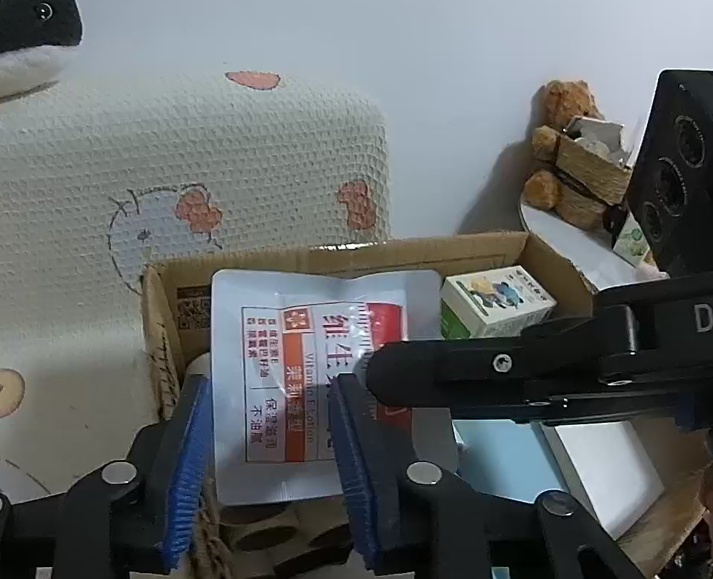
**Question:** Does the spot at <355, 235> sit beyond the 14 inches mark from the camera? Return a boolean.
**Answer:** true

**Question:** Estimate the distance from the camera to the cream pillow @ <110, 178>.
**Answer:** 12.8 inches

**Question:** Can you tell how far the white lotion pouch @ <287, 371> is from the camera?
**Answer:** 4.9 inches

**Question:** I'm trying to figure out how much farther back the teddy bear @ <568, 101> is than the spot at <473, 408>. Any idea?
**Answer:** 22.8 inches

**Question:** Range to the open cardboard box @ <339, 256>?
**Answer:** 10.9 inches

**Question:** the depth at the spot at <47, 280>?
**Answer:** 13.6 inches

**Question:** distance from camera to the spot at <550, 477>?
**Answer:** 9.5 inches

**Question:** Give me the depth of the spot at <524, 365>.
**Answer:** 4.3 inches

